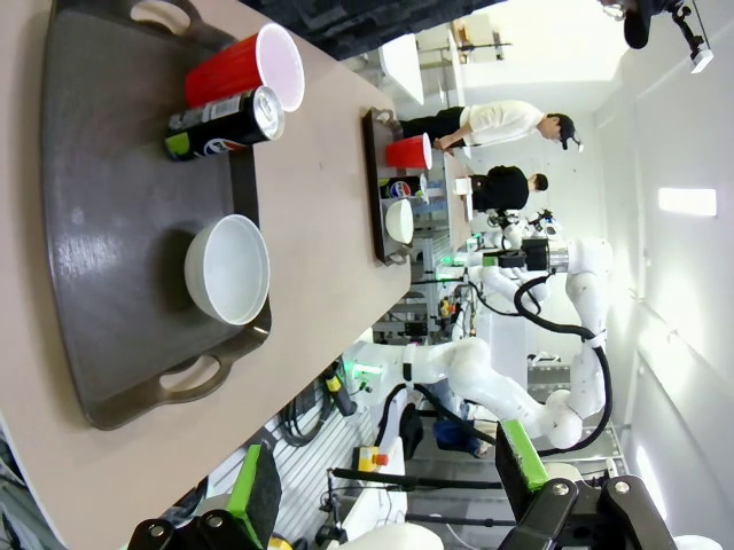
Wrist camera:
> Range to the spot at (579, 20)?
3.543 meters
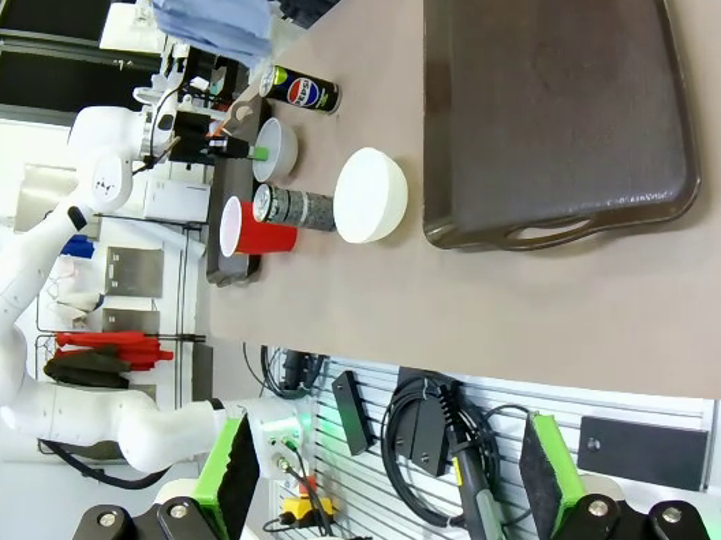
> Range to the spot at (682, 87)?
0.293 meters
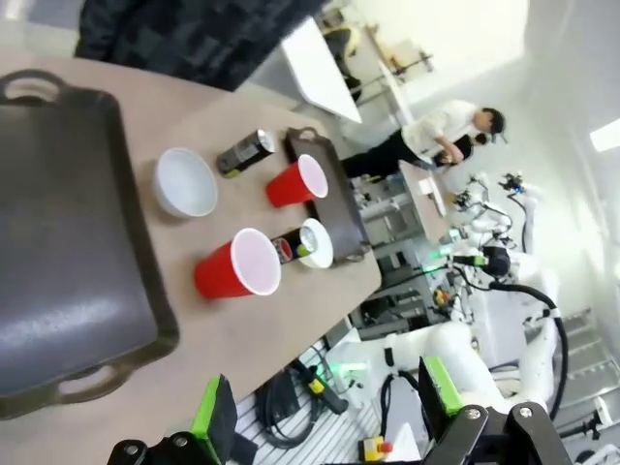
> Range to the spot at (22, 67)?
0.345 meters
